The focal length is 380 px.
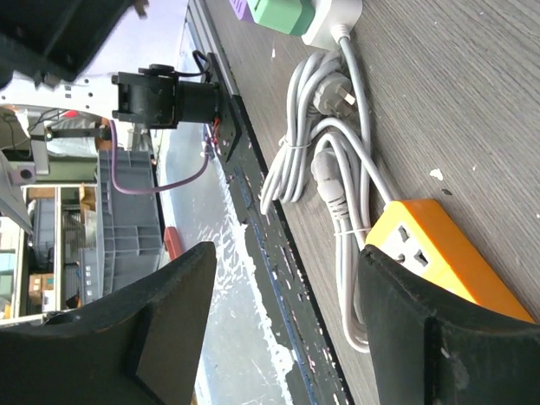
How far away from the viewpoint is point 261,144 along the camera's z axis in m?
0.484

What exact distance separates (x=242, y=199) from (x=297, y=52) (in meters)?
0.222

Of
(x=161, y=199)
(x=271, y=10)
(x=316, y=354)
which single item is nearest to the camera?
(x=271, y=10)

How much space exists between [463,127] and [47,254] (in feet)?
15.747

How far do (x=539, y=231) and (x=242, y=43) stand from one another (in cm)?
46.2

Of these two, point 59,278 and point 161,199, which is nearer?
point 161,199

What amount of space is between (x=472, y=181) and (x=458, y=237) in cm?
3.4

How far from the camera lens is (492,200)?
0.204 meters

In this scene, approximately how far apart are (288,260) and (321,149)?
0.519 ft

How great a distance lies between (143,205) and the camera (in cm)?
125.5

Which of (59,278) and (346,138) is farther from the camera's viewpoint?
(59,278)

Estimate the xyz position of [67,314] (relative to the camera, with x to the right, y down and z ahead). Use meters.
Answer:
(-0.043, 0.024, 0.082)

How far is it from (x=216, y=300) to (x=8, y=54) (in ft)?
1.672

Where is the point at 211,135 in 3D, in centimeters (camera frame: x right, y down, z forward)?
(-10.2, -11.7, 66.5)

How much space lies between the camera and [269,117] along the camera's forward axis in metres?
0.460

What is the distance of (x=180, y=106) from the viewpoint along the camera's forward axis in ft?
1.854

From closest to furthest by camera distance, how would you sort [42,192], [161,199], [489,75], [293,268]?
[489,75], [293,268], [161,199], [42,192]

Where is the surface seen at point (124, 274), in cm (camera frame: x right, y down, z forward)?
(-46.7, 23.2, 123.3)

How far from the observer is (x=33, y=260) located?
4179 mm

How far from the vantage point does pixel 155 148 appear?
47.50 inches

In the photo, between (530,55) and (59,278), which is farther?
(59,278)

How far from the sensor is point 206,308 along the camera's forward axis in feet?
0.455

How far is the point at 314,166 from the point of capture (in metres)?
0.310
